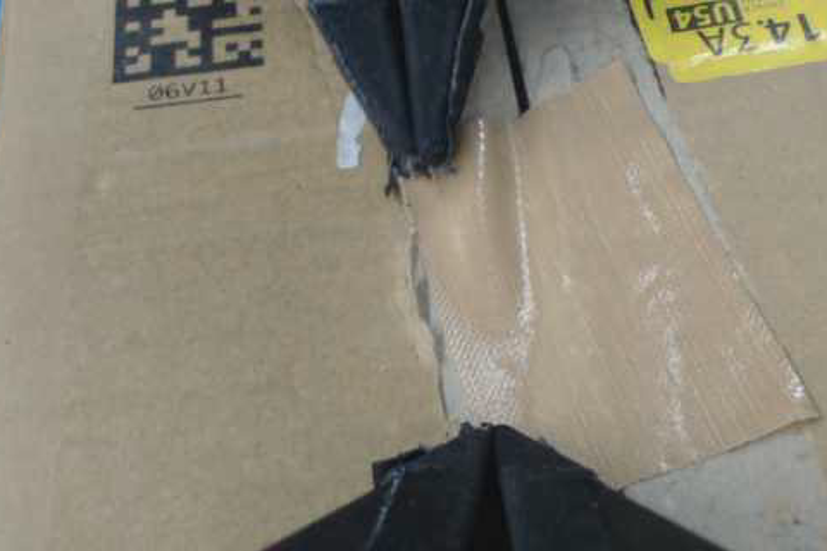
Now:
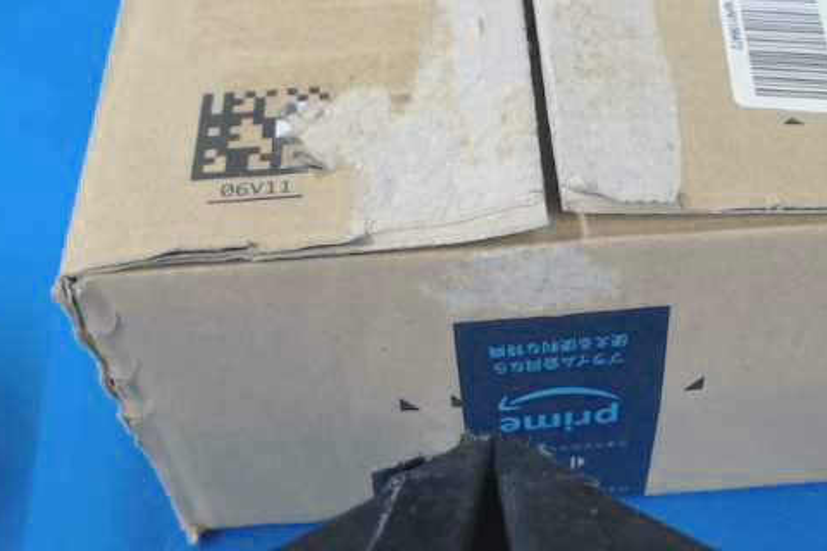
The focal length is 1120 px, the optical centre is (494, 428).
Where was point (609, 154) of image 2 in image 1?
out of view
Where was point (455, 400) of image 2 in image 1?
out of view
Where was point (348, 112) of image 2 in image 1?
out of view
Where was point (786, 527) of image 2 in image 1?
out of view
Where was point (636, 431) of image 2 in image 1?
out of view
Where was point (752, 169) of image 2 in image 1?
out of view
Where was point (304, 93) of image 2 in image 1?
out of view
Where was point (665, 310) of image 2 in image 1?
out of view
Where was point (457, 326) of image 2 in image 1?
out of view
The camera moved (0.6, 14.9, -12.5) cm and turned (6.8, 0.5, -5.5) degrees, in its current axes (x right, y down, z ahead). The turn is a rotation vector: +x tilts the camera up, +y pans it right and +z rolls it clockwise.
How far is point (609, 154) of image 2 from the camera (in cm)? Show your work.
In image 1: out of view, so can't triangulate
Depth ≈ 24.5 cm
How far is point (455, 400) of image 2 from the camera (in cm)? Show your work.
In image 1: out of view, so can't triangulate
Depth ≈ 27.5 cm
